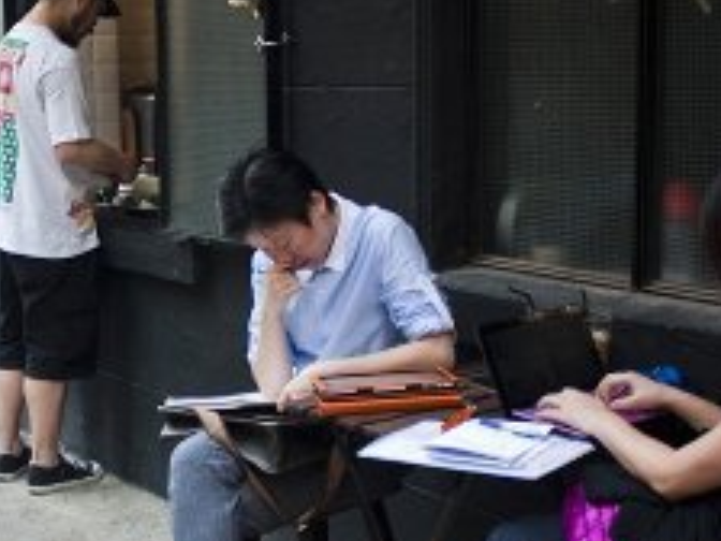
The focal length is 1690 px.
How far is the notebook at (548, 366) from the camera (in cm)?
366.0
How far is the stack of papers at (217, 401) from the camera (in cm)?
404.3
